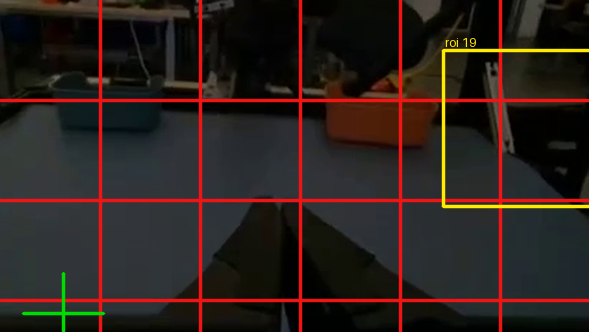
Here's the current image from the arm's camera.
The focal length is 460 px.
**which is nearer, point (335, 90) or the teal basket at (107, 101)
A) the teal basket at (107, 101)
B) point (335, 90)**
A

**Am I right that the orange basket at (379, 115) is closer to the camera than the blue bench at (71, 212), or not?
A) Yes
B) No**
B

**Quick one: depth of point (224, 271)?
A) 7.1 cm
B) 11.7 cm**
A

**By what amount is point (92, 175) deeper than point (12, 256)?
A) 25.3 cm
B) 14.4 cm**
B

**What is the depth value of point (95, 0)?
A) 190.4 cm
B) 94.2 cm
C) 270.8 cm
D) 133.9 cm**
C

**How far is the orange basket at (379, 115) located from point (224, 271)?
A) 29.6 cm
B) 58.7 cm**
B

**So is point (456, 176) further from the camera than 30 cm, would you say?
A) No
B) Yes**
B

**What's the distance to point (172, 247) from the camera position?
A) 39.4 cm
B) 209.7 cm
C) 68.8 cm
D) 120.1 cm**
A

